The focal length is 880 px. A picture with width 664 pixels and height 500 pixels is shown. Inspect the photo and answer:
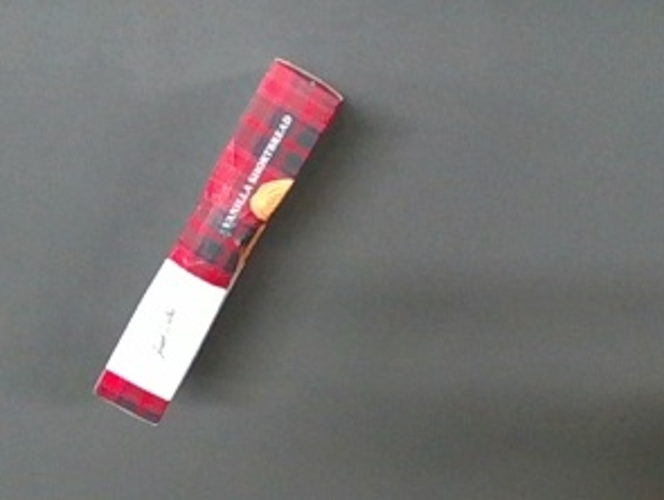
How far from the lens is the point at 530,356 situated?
578 millimetres

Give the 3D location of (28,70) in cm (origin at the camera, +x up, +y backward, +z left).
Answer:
(10.8, -52.9, 18.4)

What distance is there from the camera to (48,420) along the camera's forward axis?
570 mm

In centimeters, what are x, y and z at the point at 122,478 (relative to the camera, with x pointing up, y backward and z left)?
(-15.5, -58.0, 14.2)

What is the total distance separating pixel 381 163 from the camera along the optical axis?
1.800ft

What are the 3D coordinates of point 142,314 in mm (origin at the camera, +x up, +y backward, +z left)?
(-36, -487, 106)

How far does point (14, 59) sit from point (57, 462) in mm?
263

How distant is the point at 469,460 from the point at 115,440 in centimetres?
23.9

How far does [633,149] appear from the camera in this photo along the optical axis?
0.55 m

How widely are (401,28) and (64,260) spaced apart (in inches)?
10.03

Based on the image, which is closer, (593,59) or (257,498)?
(593,59)

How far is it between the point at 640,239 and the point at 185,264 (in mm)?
291

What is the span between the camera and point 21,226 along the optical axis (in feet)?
1.80

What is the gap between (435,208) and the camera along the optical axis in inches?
21.86

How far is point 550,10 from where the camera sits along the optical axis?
53.4cm

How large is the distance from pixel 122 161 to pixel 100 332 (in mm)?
114

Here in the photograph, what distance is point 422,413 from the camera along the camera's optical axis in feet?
1.91

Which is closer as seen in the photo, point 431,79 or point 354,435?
point 431,79

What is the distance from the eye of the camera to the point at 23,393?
0.57 meters

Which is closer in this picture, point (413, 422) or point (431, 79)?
point (431, 79)

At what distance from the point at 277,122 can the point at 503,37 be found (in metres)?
0.16
